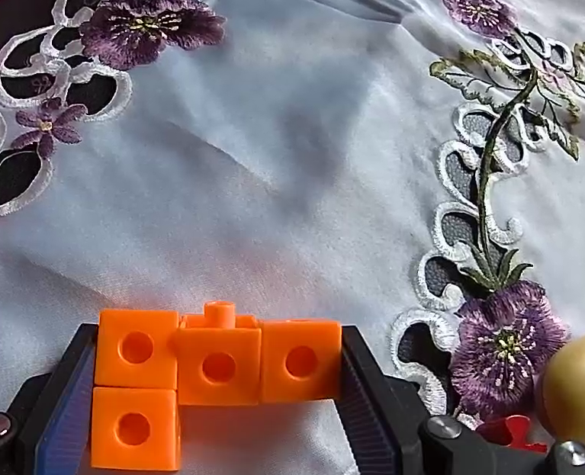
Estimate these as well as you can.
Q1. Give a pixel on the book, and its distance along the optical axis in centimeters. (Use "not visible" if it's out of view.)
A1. not visible

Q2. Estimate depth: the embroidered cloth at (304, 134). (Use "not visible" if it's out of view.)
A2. 16.7 centimetres

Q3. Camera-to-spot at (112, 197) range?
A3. 13.6 centimetres

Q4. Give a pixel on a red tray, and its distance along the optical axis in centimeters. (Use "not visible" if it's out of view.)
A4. not visible

